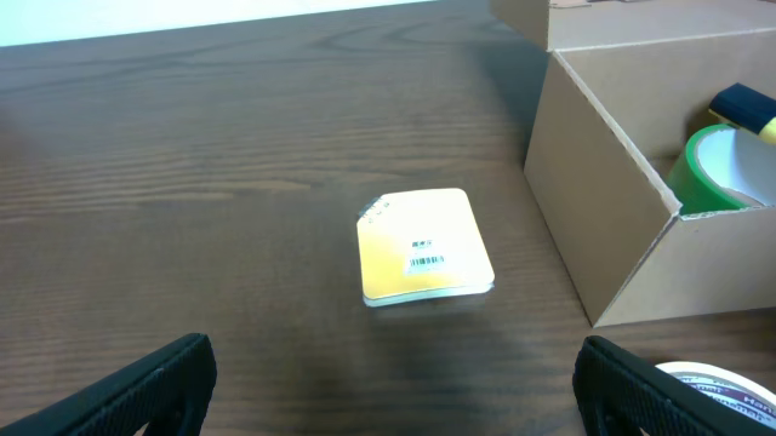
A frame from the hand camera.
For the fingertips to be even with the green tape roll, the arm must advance 18.3 centimeters.
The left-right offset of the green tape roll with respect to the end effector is 22.9 centimeters to the right.
